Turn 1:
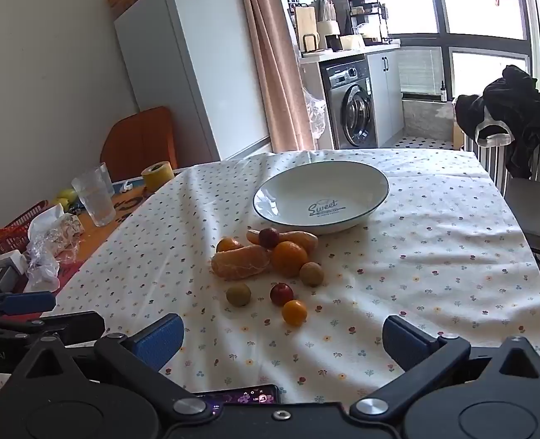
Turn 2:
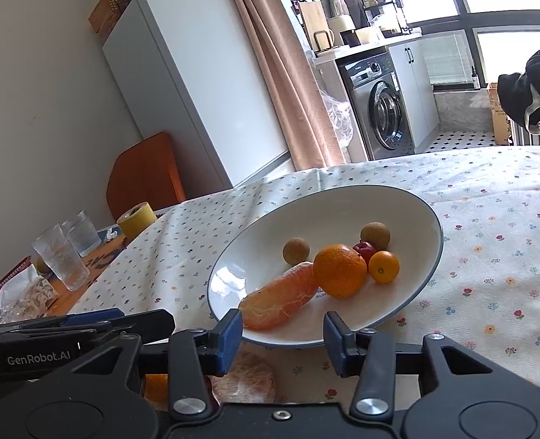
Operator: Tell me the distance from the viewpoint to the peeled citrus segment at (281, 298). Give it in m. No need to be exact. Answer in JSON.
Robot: {"estimate_m": 0.23}
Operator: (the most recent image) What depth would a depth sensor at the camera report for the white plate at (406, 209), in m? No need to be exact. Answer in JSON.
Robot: {"estimate_m": 0.27}
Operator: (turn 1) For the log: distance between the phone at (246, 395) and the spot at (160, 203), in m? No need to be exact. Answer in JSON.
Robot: {"estimate_m": 0.51}
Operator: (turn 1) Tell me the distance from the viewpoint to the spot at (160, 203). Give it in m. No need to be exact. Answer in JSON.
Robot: {"estimate_m": 0.65}
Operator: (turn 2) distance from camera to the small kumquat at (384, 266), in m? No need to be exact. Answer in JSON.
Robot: {"estimate_m": 0.22}
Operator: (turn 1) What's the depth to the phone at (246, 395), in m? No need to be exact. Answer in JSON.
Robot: {"estimate_m": 0.23}
